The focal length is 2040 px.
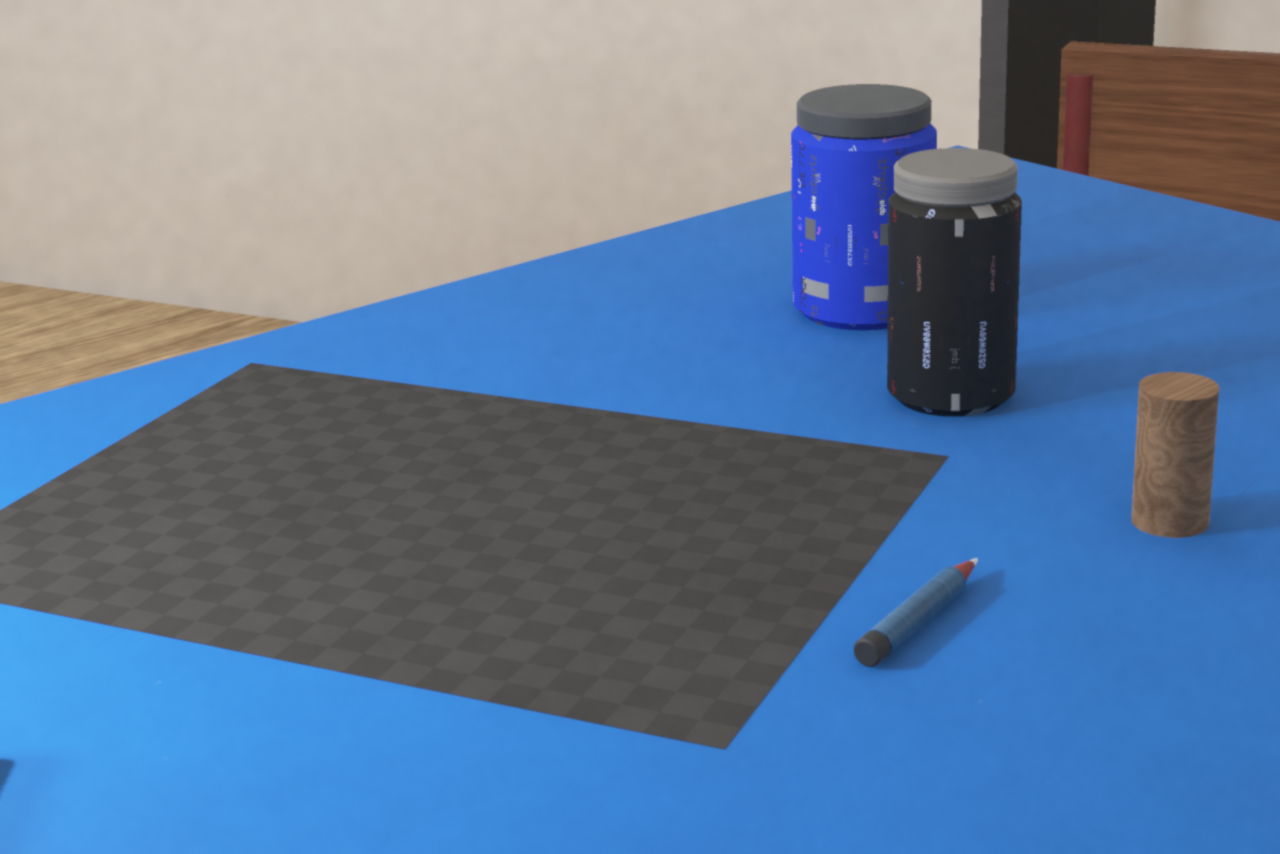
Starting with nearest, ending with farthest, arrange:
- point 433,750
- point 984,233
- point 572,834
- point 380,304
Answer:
1. point 572,834
2. point 433,750
3. point 984,233
4. point 380,304

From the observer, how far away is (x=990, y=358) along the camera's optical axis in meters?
1.053

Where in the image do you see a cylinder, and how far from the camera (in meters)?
(1174, 454), 0.909 meters

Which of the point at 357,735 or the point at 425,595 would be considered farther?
the point at 425,595

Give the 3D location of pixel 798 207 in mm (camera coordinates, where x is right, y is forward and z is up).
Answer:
(92, 1189, 128)

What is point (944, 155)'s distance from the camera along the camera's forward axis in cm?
105.8

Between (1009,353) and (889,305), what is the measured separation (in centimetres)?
6.7

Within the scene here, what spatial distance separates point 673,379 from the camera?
3.720ft

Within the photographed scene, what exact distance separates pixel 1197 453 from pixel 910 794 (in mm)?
258

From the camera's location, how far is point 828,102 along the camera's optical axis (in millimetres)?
1174

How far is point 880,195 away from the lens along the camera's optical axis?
1.158 metres

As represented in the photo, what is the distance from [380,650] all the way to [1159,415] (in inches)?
14.07

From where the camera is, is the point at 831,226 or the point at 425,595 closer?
the point at 425,595

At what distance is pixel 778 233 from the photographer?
4.525 ft

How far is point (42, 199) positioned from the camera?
4180mm

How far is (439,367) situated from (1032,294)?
1.197 feet

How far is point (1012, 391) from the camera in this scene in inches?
42.33

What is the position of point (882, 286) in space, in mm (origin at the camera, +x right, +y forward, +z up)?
(140, 1179, 81)
